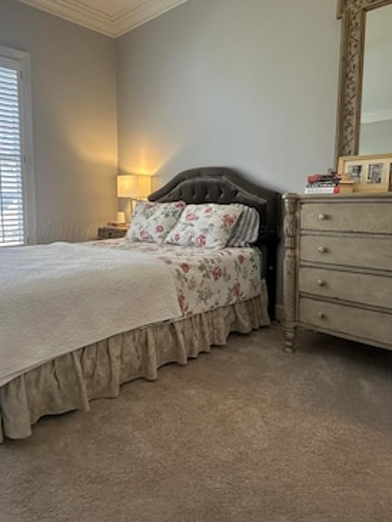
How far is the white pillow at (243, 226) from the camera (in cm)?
295.9
